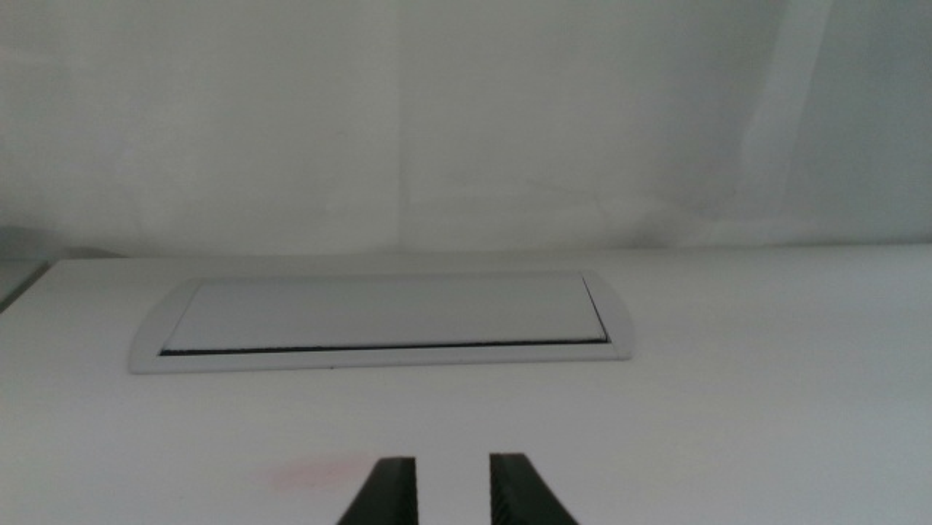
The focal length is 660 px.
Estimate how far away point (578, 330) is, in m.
0.458
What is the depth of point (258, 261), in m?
0.552
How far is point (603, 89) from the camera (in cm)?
50.1
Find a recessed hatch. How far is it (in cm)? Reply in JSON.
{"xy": [463, 318], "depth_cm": 47.1}
